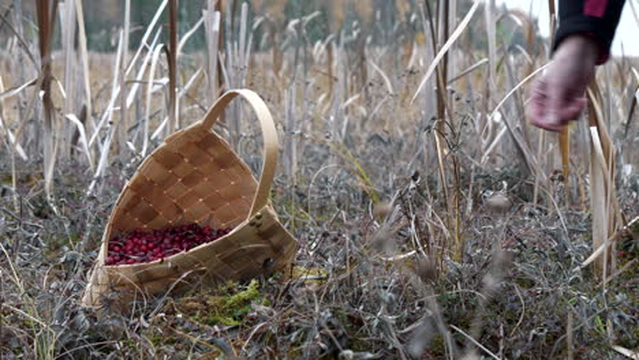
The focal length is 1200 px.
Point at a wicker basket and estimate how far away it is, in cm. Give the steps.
Position in the image: (204, 202)
Edge pixels: (83, 303), (275, 137)
Size in the image = √((275 - 83)² + (303 - 137)²) = 254 px
Physical size ≈ 38.4 cm
Depth = focal length × physical size / size in the image = 1200 × 38.4 / 254 = 181.4 cm
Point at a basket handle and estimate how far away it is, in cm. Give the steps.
Position in the image: (266, 139)
Edge pixels: (236, 90), (268, 199)
Size in the image = √((268 - 236)² + (199 - 90)²) = 114 px
Physical size ≈ 15.0 cm
Depth = focal length × physical size / size in the image = 1200 × 15.0 / 114 = 157.9 cm
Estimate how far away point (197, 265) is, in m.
1.62
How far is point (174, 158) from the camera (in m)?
1.83
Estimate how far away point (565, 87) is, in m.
1.18
